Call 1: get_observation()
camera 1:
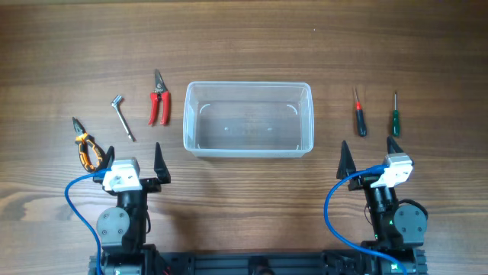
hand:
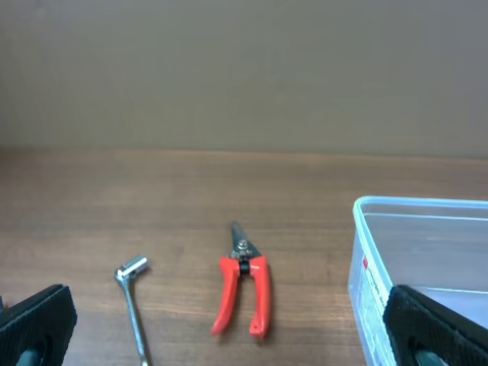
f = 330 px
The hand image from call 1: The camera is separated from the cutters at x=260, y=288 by 12 inches.
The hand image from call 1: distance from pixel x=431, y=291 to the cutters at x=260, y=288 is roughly 7 inches
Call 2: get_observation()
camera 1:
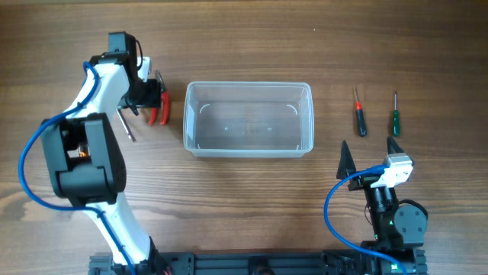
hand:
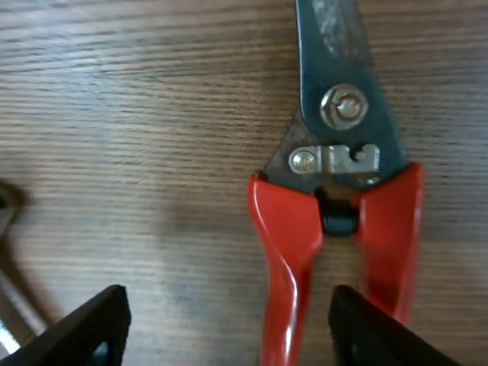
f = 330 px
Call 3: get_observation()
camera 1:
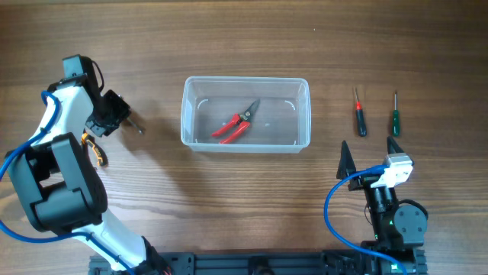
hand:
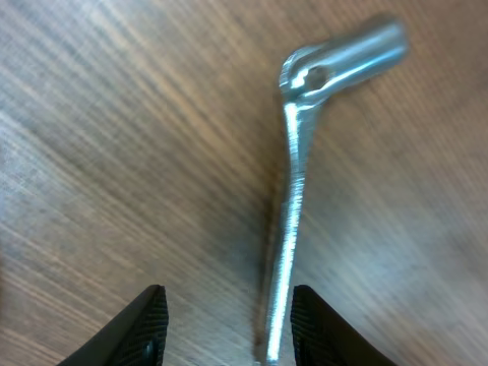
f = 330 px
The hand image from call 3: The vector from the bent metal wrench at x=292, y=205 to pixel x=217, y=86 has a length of 2 inches.
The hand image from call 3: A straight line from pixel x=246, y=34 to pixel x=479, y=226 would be 5 inches long.
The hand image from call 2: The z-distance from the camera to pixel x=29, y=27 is 4 inches.
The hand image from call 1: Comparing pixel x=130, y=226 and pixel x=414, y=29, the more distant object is pixel x=414, y=29.
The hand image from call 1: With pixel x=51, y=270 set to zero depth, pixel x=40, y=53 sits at 9 inches.
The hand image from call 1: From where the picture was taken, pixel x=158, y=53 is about 22 inches away.
